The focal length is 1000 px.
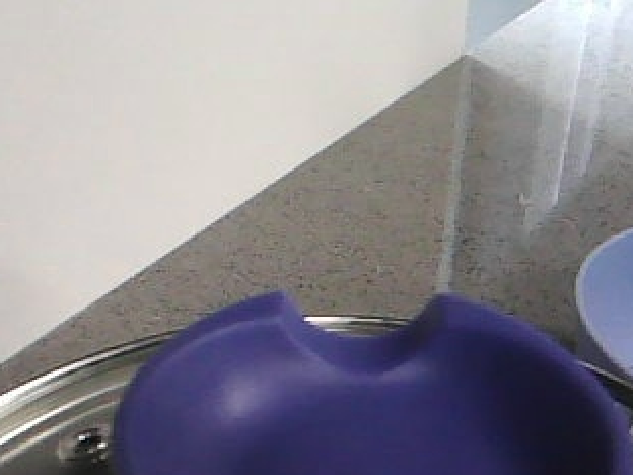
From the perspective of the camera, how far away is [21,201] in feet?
1.356

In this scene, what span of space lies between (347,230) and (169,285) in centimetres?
10.4

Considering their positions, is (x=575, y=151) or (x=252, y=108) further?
(x=575, y=151)

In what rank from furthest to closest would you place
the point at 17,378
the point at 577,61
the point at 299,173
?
the point at 577,61 > the point at 299,173 > the point at 17,378

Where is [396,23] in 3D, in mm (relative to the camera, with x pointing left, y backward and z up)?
(-52, -651, 138)

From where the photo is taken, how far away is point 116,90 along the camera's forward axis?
1.447 ft

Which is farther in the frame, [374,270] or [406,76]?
[406,76]

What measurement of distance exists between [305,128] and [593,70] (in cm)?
26.9

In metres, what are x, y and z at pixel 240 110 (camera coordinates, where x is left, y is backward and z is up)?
(0.039, -0.529, 0.066)

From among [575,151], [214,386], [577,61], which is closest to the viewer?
[214,386]

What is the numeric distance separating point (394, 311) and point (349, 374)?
1.156 feet

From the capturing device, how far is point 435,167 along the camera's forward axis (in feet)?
1.973

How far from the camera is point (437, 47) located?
714 millimetres

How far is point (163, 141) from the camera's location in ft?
1.573

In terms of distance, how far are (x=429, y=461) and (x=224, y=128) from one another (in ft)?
1.399

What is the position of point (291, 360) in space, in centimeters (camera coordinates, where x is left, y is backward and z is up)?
(0.3, -11.9, -1.5)

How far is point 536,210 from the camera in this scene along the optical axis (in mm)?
561

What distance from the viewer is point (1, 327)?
0.425 m

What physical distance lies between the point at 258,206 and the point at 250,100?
2.31 inches

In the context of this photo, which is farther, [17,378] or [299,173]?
[299,173]

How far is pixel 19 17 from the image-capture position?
38.4 cm

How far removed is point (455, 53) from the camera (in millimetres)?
745
